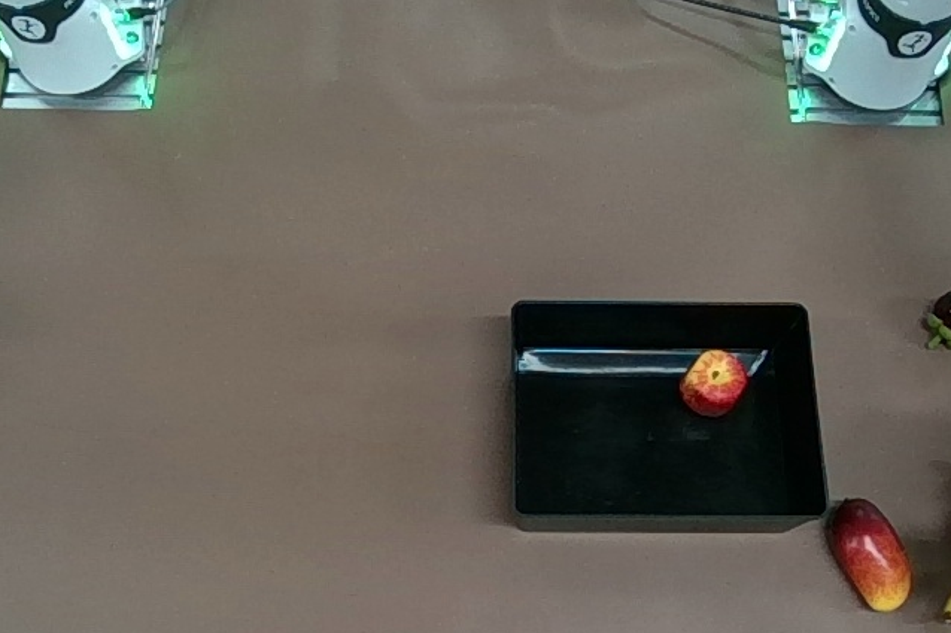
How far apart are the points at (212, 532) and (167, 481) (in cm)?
8.0
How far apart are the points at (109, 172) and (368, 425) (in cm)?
47.9
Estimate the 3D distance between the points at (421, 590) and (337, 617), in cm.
9.4
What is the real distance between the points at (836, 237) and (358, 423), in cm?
63.1
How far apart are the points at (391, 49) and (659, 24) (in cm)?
36.0
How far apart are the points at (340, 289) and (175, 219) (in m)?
0.229
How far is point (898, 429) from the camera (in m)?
1.117
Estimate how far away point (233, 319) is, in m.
1.165
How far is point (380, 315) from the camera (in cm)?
116.4
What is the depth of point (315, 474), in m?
1.102
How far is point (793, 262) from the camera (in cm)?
118.7
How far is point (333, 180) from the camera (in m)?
1.226
